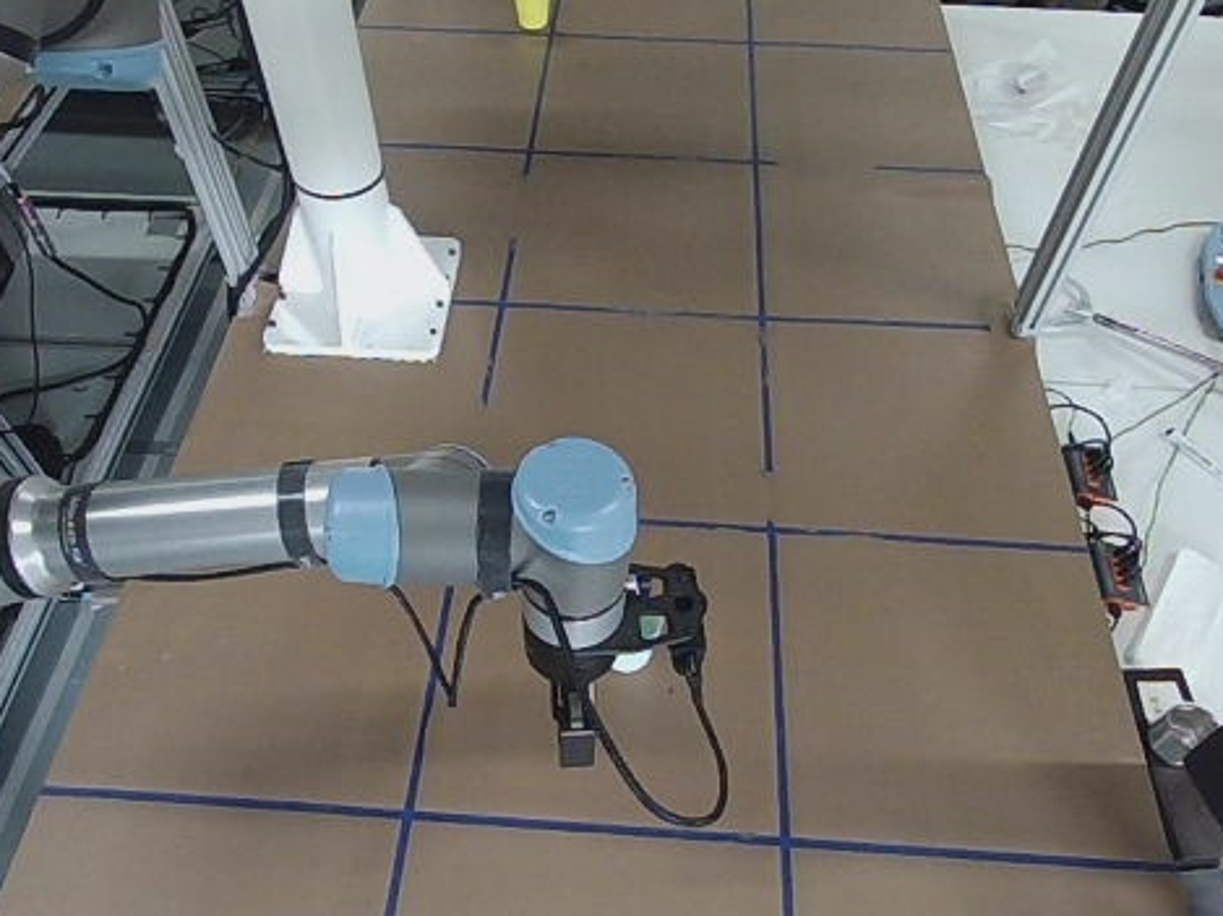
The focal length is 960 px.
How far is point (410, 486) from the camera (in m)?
0.597
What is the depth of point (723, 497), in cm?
126.7
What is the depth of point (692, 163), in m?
1.700
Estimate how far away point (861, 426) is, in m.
1.343
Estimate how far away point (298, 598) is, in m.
1.179
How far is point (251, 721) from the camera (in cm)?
108.6
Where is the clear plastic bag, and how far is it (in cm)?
(1023, 95), 196.0 cm
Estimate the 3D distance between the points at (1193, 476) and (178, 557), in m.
1.393
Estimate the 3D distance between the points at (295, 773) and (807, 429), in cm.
80.1
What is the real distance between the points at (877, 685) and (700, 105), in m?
1.209
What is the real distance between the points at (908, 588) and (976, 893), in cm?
36.7
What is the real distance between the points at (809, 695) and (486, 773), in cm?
37.6
